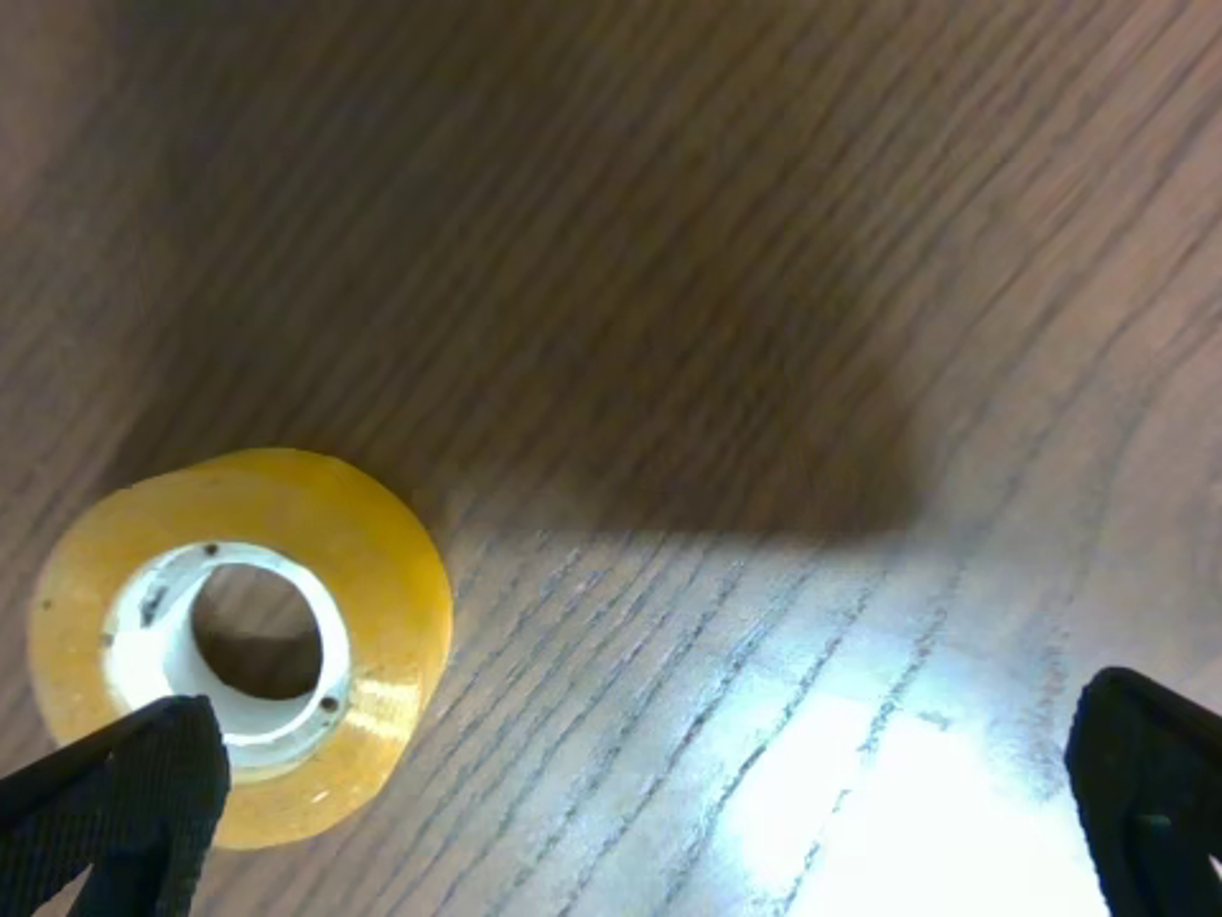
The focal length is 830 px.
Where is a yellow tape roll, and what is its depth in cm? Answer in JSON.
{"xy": [278, 510], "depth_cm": 10.9}
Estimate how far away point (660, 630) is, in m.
0.129
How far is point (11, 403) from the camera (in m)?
0.126
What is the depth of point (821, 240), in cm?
11.9
